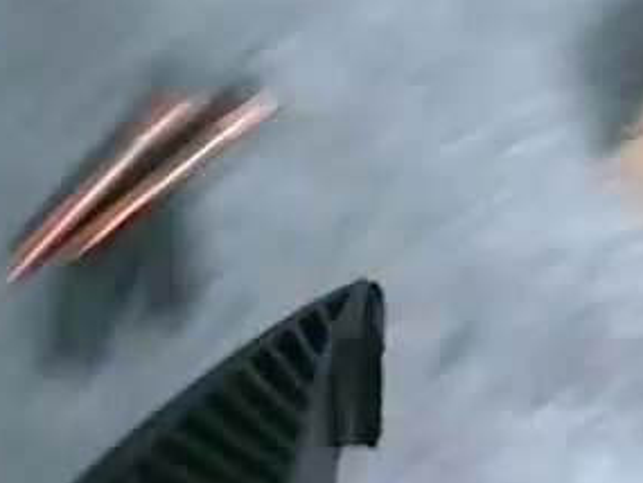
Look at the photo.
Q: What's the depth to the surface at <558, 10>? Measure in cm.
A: Around 32.8 centimeters.
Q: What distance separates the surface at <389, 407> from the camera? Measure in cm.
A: Depth: 31.5 centimeters.
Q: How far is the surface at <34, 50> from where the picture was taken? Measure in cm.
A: It's roughly 33.2 centimeters from the lens.
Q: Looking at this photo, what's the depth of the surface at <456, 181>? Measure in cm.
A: Looks like 32.2 centimeters.
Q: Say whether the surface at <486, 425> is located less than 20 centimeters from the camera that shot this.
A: no
